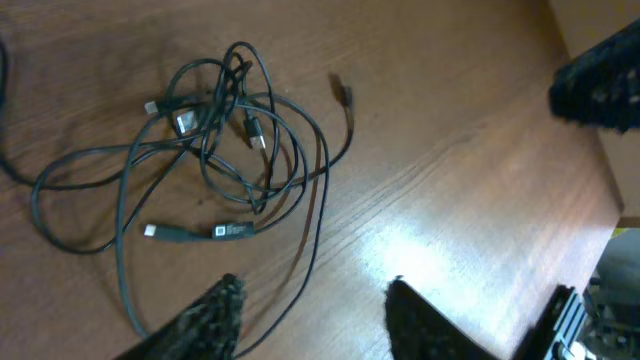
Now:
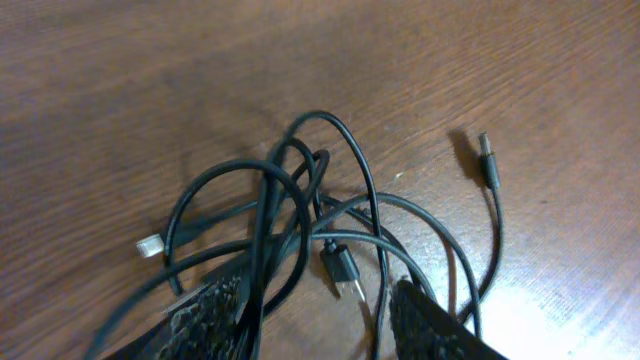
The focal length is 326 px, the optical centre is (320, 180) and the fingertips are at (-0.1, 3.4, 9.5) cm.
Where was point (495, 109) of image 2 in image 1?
[350, 59]
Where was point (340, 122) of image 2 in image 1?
[256, 51]
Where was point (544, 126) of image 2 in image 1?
[380, 71]
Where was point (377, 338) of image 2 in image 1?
[271, 172]
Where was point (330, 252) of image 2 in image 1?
[249, 120]
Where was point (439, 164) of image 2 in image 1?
[313, 87]
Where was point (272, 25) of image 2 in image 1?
out of view
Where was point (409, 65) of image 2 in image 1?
[297, 27]
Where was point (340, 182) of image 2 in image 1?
[249, 87]
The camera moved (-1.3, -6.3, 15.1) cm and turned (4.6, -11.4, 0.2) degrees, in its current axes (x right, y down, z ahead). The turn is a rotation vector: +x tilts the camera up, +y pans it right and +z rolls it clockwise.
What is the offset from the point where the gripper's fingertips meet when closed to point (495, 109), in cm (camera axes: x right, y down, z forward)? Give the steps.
In image 1: (350, 59)
Lens distortion: small
With the camera's turn undone = (350, 59) rotated by (-4.6, 11.4, -0.2) degrees = (415, 84)
Disparity in x = 415 - 495 = -80 px
Pixels from centre = 415 - 320 = 95 px
Depth = (focal length · move right - pixels from centre · move ahead) / disparity = (326 · (-1.3) - 95 · 15.1) / (-80) = (-423.8 - 1434.5) / (-80) = -1858.3 / (-80) = 23.2 cm
Right of the camera = (x - centre x) · depth / focal length = (495 - 320) · 23.2 / 326 = 12.5 cm
Down from the camera = (y - centre y) · depth / focal length = (109 - 180) · 23.2 / 326 = -5.1 cm
Offset = (right, down, depth) - fingertips = (12.5, -5.1, 23.2) - (-0.1, 3.4, 9.5) = (12.6, -8.5, 13.7) cm
Between the fingers? no
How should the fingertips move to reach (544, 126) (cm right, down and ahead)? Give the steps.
In image 1: (380, 71)
Lens distortion: small
With the camera's turn undone = (380, 71) rotated by (-4.6, 11.4, -0.2) degrees = (448, 94)
Disparity in x = 448 - 544 = -96 px
Pixels from centre = 448 - 320 = 128 px
Depth = (focal length · move right - pixels from centre · move ahead) / disparity = (326 · (-1.3) - 128 · 15.1) / (-96) = (-423.8 - 1932.8) / (-96) = -2356.6 / (-96) = 24.5 cm
Right of the camera ≈ 17.0 cm
Down from the camera ≈ -4.1 cm
Offset = (right, down, depth) - fingertips = (17.0, -4.1, 24.5) - (-0.1, 3.4, 9.5) = (17.1, -7.5, 15.0) cm
Between the fingers? no
